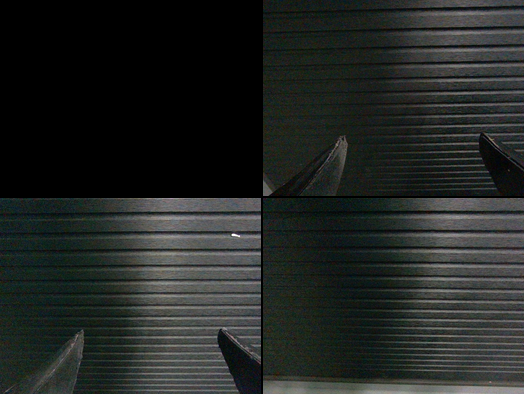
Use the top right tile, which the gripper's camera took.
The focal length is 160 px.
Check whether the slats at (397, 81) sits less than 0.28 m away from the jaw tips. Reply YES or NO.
YES.
